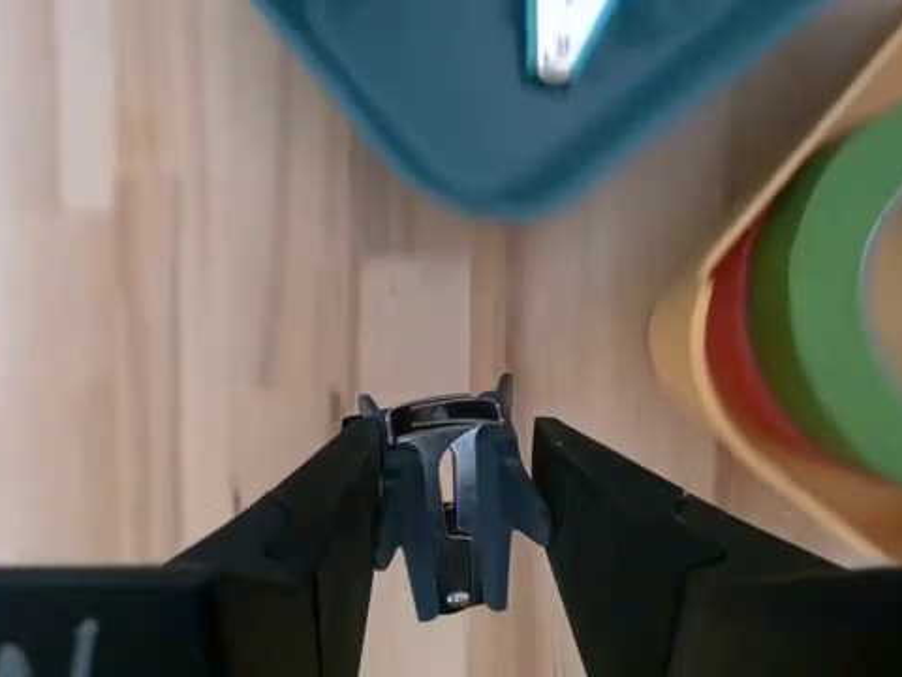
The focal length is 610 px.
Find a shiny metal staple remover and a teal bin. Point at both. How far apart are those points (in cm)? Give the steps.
Shiny metal staple remover: pixel (451, 529), depth ≈ 10.6 cm
Teal bin: pixel (506, 141), depth ≈ 22.3 cm
Offset across the image ≈ 11.0 cm
Depth offset = 22.3 - 10.6 = 11.7 cm
Distance = √(offset across the image² + depth offset²) = √(11.0² + 11.7²) = 16.1 cm
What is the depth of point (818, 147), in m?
0.178
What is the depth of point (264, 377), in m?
0.238
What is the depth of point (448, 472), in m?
0.106
